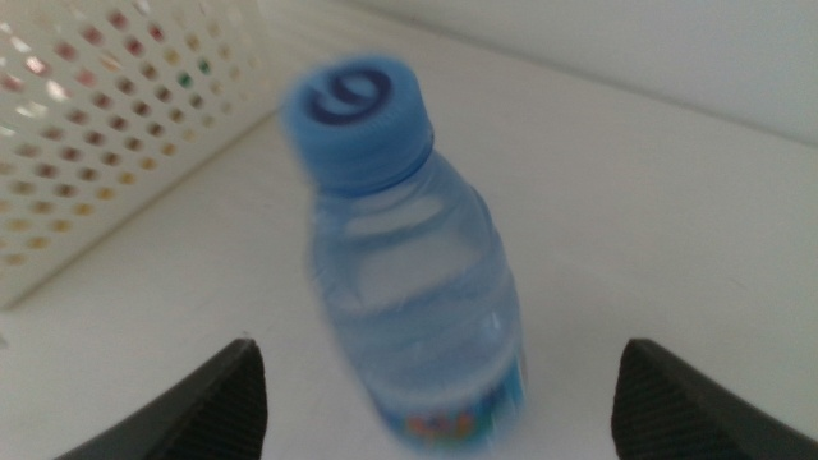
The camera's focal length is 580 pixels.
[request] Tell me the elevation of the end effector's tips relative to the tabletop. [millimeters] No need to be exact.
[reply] 132mm.
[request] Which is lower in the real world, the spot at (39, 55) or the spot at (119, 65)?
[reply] The spot at (119, 65).
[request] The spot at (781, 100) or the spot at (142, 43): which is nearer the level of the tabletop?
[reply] The spot at (781, 100).
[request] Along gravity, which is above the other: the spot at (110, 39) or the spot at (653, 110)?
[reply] The spot at (110, 39).
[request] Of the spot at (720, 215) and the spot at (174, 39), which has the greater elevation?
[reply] The spot at (174, 39).
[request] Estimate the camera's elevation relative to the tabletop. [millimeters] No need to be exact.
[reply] 242mm.
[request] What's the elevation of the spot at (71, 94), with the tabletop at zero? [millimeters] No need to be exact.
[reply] 92mm.
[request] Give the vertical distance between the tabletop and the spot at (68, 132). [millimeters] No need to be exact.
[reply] 75mm.
